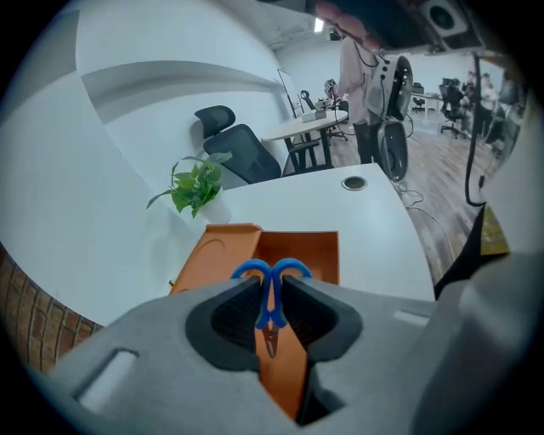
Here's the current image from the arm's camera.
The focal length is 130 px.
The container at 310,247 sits 20.0 centimetres from the camera.
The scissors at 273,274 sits 11.0 centimetres from the camera.
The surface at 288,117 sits 253.1 centimetres from the camera.
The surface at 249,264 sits 11.1 centimetres from the camera.
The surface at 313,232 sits 18.1 centimetres from the camera.
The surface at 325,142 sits 109.0 centimetres from the camera.
